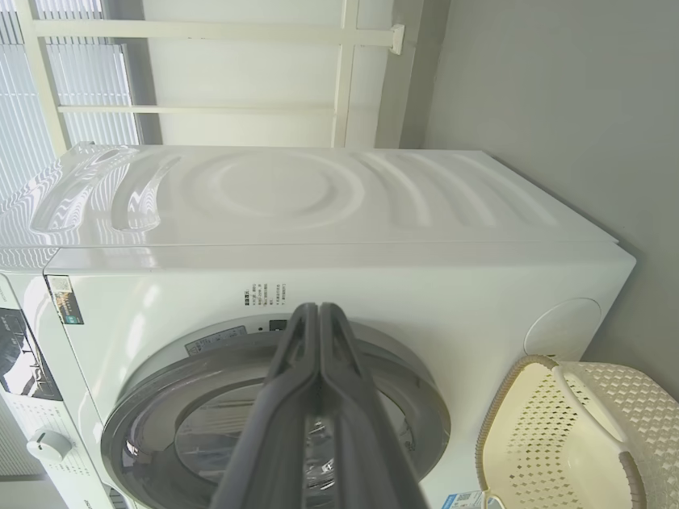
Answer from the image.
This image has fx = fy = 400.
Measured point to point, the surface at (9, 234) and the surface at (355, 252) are 0.423 m apart.
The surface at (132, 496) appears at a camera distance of 0.513 m.
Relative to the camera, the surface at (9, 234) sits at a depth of 0.451 m.
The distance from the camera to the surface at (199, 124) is 1.346 m.
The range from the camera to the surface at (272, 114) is 1.374 m.
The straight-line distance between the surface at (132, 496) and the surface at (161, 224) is 0.387 m.
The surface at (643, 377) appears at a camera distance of 0.509 m.
